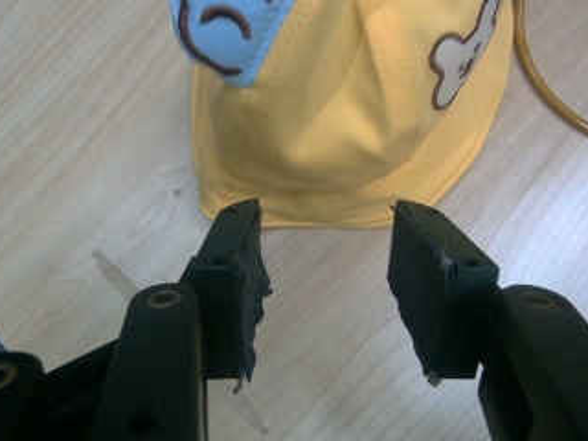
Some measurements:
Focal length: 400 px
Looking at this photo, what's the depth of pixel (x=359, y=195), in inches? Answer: About 8.2 inches.
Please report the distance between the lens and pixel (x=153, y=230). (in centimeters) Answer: The camera is 24.5 centimeters from pixel (x=153, y=230).
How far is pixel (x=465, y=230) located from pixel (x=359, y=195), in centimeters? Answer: Looks like 7.2 centimeters.
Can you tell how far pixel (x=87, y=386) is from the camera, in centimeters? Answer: Around 6.6 centimeters.
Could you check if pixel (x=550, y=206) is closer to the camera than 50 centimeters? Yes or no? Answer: yes
